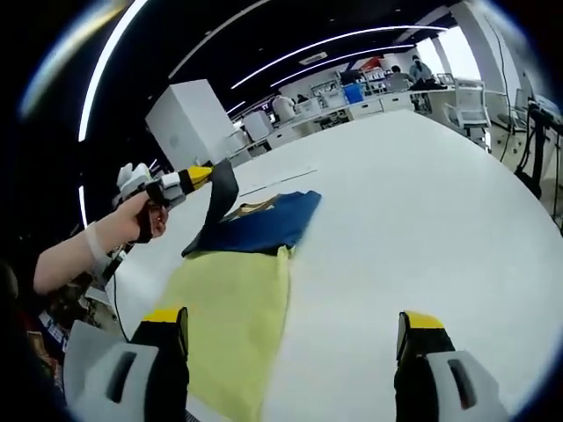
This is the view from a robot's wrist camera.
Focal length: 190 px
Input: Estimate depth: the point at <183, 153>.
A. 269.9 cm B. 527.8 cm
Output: A
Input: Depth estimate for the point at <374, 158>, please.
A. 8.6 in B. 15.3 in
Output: B
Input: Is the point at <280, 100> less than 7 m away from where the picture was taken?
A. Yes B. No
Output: A
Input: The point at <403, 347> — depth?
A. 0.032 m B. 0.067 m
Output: B
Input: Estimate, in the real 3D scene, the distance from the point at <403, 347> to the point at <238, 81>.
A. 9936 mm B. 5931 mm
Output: B
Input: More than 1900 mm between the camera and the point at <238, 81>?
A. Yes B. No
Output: A
